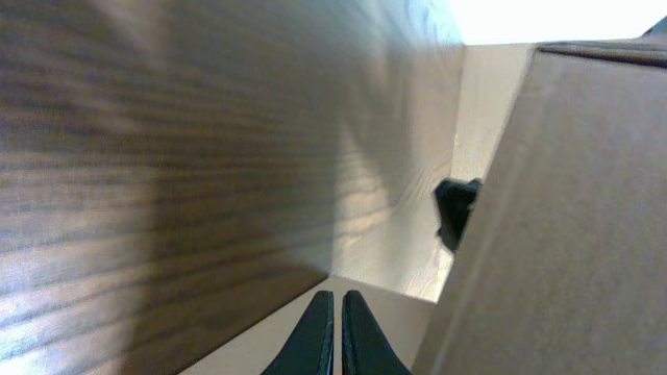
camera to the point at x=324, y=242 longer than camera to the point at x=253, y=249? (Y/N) Y
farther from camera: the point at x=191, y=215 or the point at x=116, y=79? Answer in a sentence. Of the point at x=191, y=215 and the point at x=116, y=79, the one farther from the camera is the point at x=191, y=215.
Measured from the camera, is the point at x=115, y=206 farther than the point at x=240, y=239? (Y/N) N
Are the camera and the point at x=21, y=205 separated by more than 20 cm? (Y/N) N
